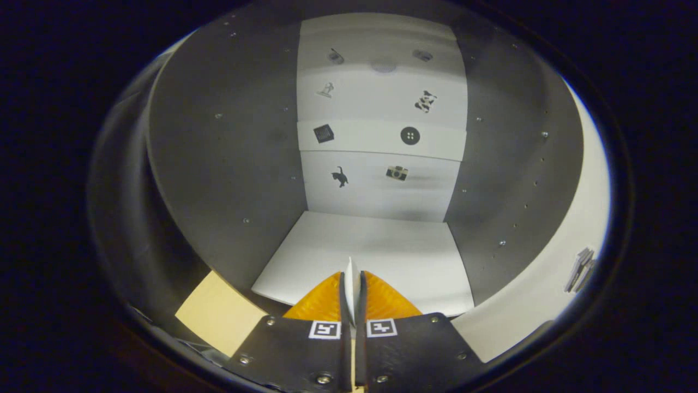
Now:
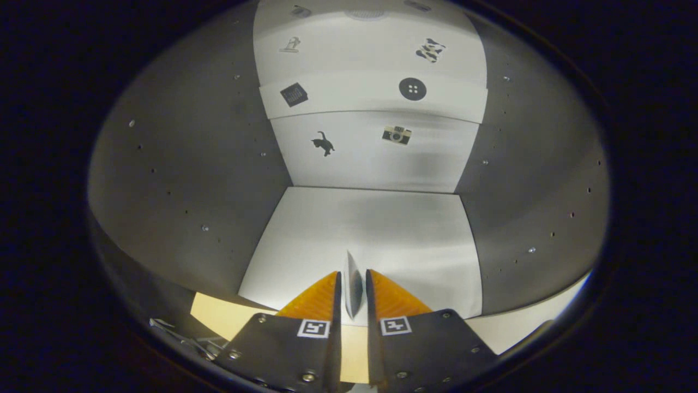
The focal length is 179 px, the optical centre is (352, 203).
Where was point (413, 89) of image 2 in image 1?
[410, 136]
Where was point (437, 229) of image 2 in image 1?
[427, 247]
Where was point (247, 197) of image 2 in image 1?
[275, 208]
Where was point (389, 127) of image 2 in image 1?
[391, 166]
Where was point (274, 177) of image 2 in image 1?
[296, 199]
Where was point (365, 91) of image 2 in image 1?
[376, 138]
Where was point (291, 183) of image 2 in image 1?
[307, 208]
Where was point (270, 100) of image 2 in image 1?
[304, 135]
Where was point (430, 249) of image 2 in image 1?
[422, 261]
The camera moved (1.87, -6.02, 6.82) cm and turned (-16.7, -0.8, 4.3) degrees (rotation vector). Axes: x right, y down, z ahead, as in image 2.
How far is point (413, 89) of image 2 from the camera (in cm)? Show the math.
In image 1: (410, 136)
Lens distortion: too large to triangulate
Depth by eye: about 21.0 cm
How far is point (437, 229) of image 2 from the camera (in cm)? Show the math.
In image 1: (427, 247)
Lens distortion: too large to triangulate
Depth by eye: about 28.2 cm
